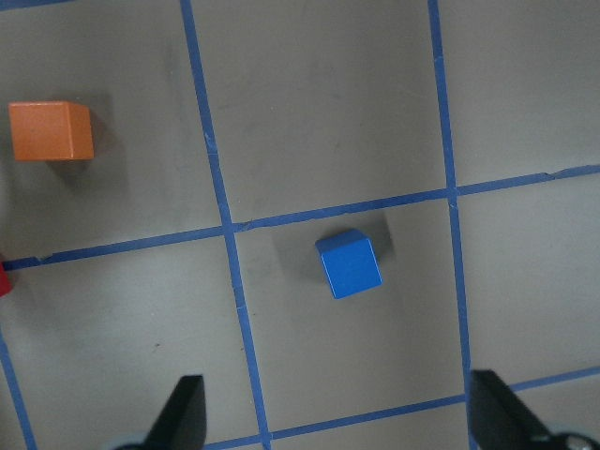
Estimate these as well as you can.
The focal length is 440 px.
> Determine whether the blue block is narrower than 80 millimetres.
yes
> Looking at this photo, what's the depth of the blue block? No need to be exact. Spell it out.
four hundred seven millimetres
